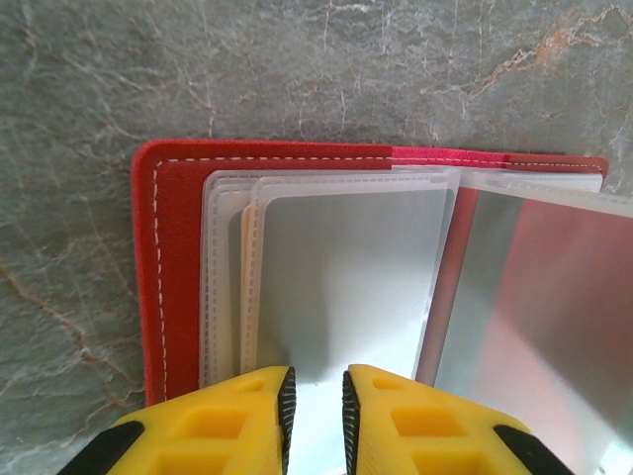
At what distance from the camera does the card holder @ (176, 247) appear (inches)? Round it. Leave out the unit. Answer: 3
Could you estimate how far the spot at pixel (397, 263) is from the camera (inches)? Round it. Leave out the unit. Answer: 4
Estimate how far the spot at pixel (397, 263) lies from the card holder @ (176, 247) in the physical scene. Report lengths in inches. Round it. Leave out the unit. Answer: 2
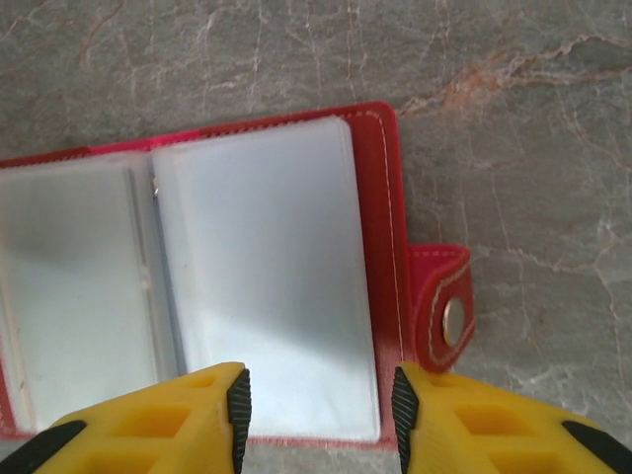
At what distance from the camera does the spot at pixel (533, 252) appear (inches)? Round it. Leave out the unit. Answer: 4
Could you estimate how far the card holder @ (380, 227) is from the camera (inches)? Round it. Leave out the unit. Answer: 4
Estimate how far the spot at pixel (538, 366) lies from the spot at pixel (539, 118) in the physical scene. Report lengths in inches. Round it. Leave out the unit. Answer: 3
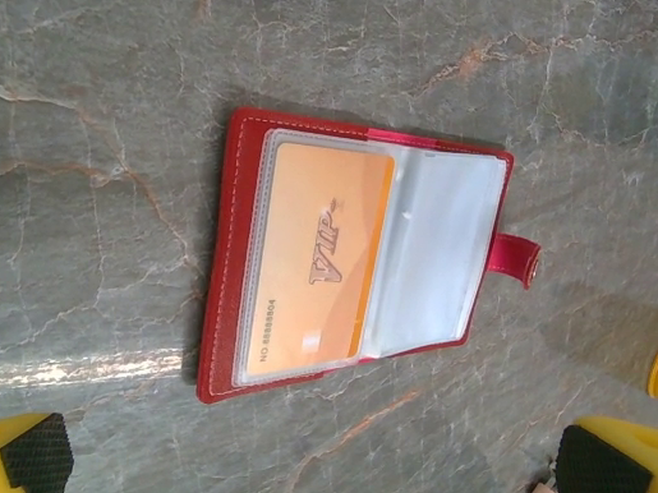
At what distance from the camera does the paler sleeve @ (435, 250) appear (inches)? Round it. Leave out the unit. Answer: 9
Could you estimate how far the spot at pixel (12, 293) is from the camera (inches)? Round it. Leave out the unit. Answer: 5
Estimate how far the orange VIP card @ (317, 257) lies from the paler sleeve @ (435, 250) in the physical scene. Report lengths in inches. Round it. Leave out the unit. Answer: 3
